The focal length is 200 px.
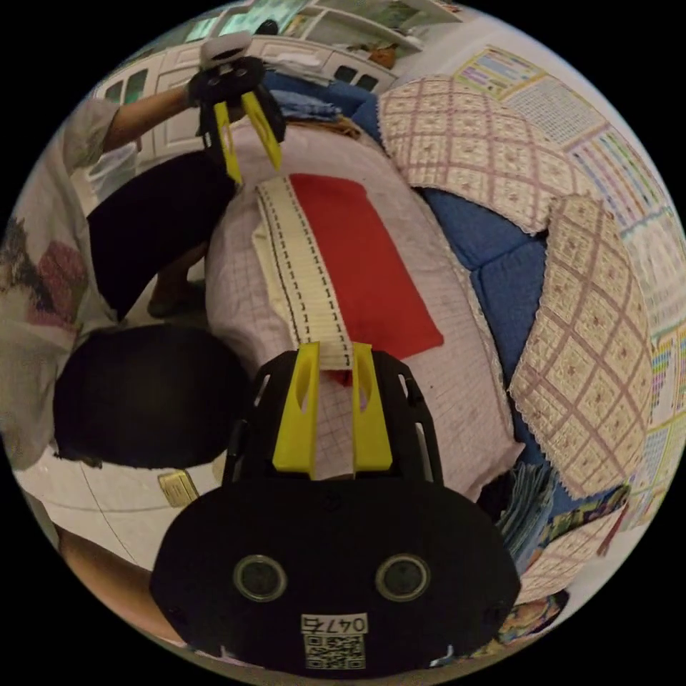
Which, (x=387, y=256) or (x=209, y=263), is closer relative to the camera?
(x=209, y=263)

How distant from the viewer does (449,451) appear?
0.390 metres

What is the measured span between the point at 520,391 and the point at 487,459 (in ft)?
0.809

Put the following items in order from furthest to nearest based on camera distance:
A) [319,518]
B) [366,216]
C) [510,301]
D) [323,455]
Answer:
1. [510,301]
2. [366,216]
3. [323,455]
4. [319,518]

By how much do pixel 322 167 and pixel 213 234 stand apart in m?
0.367

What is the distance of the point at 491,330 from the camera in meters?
0.602

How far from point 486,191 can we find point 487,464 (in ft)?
2.886

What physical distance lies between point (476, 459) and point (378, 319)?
18.42 inches

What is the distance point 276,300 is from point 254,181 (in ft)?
1.072

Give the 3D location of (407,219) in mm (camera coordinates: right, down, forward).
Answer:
(195, -398, 536)

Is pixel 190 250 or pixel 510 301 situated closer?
pixel 190 250

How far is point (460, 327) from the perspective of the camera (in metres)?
0.508

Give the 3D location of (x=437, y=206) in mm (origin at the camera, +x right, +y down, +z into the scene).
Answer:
(350, -529, 603)

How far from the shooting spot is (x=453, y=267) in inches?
23.51

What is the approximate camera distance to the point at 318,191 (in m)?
0.367

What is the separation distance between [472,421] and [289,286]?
53.8 cm

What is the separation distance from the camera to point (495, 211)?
46.5cm

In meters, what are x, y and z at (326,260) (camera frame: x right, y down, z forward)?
(-0.035, -0.158, 0.348)

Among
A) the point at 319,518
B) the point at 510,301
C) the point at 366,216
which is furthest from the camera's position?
the point at 510,301

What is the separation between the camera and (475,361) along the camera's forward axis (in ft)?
1.654

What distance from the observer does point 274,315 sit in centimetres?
29.8

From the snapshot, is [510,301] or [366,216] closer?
[366,216]

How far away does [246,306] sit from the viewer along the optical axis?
0.957 ft
